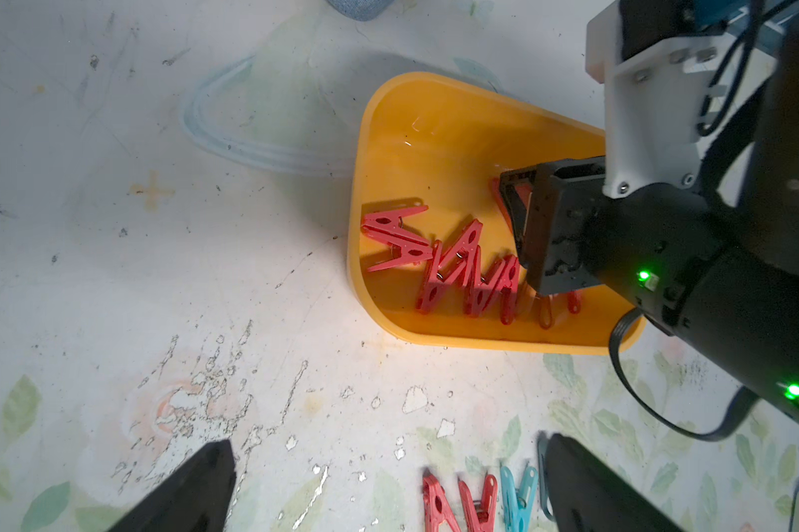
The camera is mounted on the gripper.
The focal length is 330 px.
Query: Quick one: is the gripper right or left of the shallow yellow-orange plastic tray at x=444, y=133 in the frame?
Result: Left
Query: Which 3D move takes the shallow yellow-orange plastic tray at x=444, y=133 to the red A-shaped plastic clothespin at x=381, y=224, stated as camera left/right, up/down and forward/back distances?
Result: 0.051 metres to the left, then 0.071 metres down, then 0.018 metres back
